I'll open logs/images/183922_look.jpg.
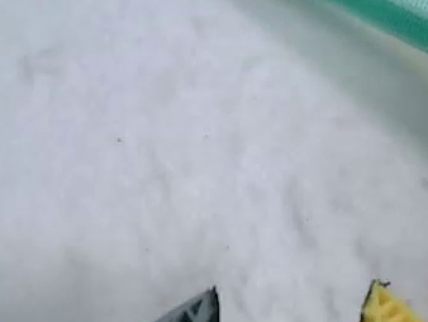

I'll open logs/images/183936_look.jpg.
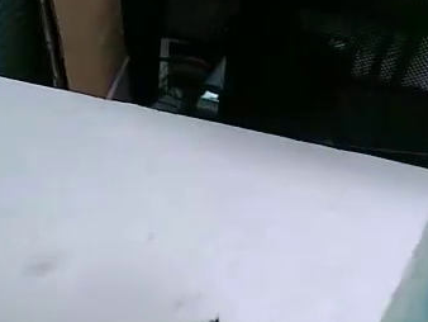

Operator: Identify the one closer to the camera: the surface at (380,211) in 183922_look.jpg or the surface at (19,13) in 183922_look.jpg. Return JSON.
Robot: {"answer": "surface at (380,211) in 183922_look.jpg"}
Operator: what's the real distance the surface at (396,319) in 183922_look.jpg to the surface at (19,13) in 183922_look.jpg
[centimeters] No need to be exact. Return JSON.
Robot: {"answer_cm": 18}
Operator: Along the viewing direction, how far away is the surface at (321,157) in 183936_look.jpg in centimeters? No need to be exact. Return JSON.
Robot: {"answer_cm": 53}
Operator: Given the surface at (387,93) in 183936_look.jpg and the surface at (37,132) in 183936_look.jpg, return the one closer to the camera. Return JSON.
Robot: {"answer": "surface at (37,132) in 183936_look.jpg"}
